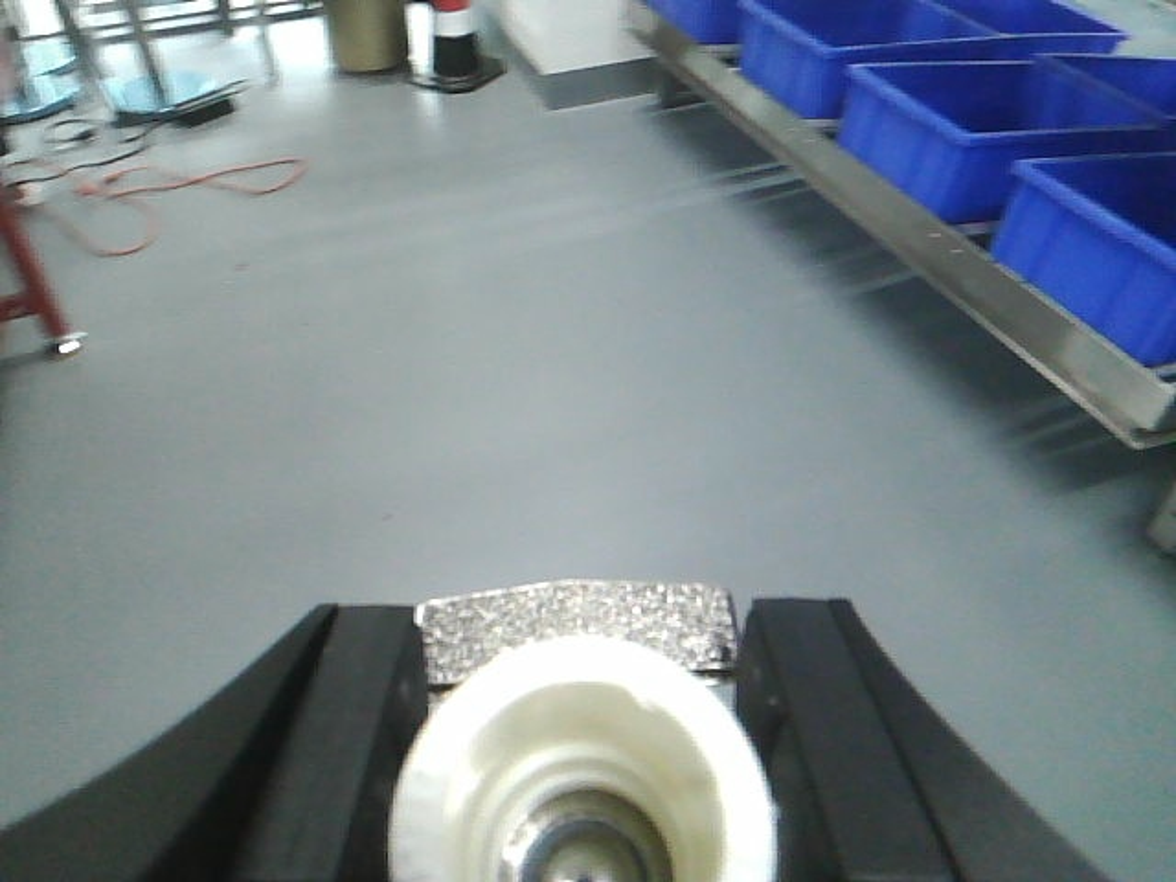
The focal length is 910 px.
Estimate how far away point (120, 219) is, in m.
2.490
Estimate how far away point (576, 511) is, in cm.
163.2
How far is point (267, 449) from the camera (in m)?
1.749
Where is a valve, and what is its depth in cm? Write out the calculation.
Position in the image: (554, 706)
Edge pixels: (407, 757), (757, 757)
Apparent size = 757 − 407 = 350 px
Physical size ≈ 4.0 cm
Depth = focal length × physical size ÷ apparent size = 910 × 4.0 ÷ 350 = 10.4 cm
